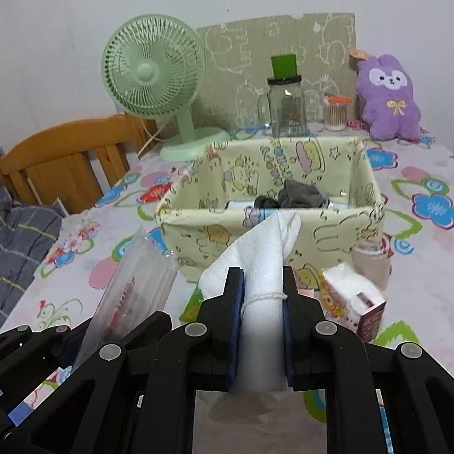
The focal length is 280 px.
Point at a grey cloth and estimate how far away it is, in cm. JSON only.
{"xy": [297, 195], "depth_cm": 29.8}
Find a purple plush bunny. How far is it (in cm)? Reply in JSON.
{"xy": [391, 112], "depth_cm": 50.5}
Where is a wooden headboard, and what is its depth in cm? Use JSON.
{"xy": [52, 160], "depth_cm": 79.9}
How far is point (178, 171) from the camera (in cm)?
54.0
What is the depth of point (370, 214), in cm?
19.3
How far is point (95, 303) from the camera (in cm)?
27.3
